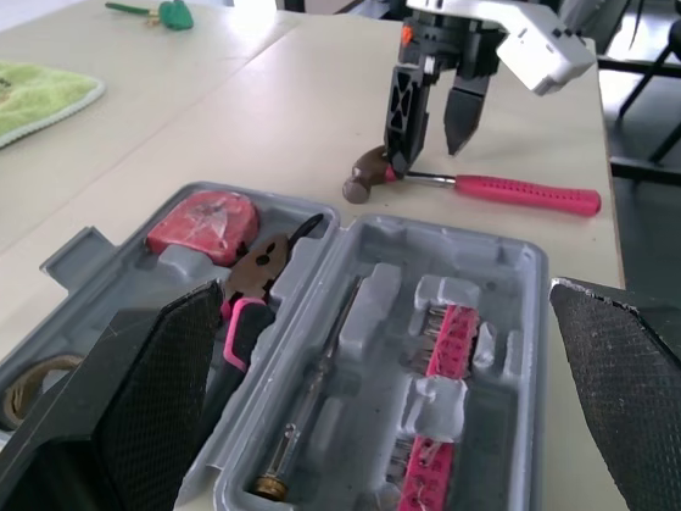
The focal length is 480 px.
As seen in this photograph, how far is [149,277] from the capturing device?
0.281 meters

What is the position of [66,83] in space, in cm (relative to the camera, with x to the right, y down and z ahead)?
(-28.5, -17.9, 49.3)

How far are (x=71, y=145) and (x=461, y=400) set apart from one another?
399 millimetres

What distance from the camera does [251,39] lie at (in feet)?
2.017

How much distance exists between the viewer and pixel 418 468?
7.42 inches

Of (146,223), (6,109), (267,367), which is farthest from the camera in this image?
(6,109)

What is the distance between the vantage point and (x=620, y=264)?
30.4cm

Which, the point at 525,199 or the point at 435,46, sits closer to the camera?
the point at 435,46

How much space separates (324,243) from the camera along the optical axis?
0.286 meters

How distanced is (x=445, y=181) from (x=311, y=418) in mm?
216

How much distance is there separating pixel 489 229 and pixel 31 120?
16.63 inches

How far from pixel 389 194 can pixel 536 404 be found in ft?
0.630

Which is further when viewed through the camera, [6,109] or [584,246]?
[6,109]

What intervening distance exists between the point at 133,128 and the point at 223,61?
0.550ft

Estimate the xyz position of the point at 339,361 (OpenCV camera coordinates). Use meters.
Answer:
(0.000, 0.053, 0.236)

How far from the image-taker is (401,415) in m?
0.211

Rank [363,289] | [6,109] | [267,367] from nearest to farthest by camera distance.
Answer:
[267,367] < [363,289] < [6,109]

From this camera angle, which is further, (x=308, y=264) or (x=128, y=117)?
(x=128, y=117)

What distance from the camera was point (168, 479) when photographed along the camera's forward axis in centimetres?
7.4

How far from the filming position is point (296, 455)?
0.200 meters

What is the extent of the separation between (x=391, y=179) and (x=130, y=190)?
0.655 ft

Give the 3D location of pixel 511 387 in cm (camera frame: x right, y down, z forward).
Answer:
(8.1, 6.2, 22.3)

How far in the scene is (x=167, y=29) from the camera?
64.5 centimetres
